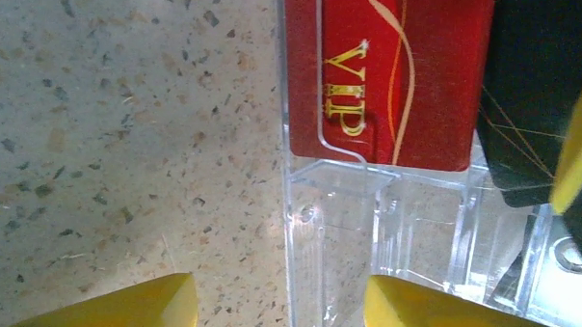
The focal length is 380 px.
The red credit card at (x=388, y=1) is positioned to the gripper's right.
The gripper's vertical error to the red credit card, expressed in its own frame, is 6.4 centimeters up.
